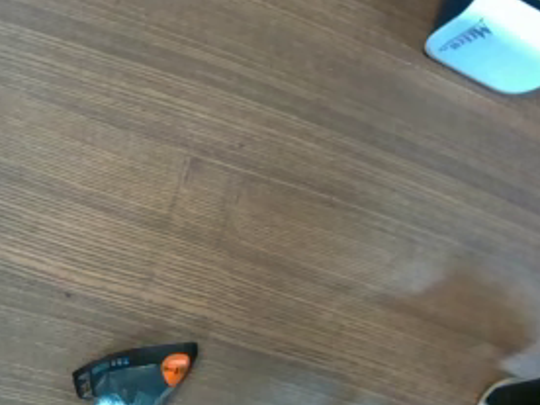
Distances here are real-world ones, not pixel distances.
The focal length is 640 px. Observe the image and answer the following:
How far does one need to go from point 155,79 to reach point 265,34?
0.08m

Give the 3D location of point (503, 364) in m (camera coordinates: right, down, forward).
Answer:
(0.162, 0.116, 0.483)

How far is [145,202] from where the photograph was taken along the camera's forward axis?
382mm

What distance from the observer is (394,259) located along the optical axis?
452 mm

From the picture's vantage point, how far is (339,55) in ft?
1.46

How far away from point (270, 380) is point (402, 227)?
0.454 ft

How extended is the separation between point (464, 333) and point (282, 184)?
17.0cm

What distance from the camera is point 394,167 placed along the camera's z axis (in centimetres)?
45.7

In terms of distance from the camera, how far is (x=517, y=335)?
49.0 centimetres

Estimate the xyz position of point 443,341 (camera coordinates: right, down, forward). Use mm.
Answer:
(117, 97, 463)

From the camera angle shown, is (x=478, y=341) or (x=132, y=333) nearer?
(x=132, y=333)

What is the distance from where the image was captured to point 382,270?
44.7cm

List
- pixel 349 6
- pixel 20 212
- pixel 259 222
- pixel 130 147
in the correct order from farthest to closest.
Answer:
pixel 349 6, pixel 259 222, pixel 130 147, pixel 20 212

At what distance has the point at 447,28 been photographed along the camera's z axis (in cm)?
44.9

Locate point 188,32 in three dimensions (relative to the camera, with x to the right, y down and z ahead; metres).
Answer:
(-0.052, -0.107, 0.402)

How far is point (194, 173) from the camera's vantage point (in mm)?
397

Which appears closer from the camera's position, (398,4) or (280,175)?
(280,175)

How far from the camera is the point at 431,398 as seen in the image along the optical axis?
456 mm

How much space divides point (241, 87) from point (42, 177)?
0.14 metres

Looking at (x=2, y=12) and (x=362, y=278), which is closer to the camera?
(x=2, y=12)

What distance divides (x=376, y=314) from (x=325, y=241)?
0.06 m

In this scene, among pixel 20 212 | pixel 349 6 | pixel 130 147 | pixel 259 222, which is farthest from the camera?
pixel 349 6

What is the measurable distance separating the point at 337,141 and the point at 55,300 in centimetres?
21.2
